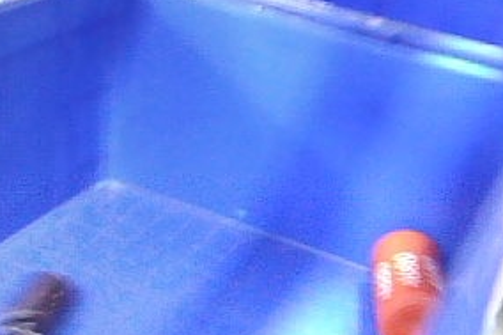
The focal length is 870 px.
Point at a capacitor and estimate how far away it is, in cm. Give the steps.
Location: (34, 311)
Edges: (20, 298), (55, 325)
Span in pixels = √((55 − 20)² + (325 − 298)²) = 44 px
True span ≈ 2.5 cm
Distance = focal length × true span / span in pixels = 870 × 2.5 / 44 = 49.4 cm
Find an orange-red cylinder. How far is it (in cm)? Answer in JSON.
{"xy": [408, 284], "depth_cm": 52.3}
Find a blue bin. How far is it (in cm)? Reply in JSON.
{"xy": [234, 85], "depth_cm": 59.0}
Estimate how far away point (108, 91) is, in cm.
61.3
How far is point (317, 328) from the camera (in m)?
0.541
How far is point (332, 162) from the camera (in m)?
0.586
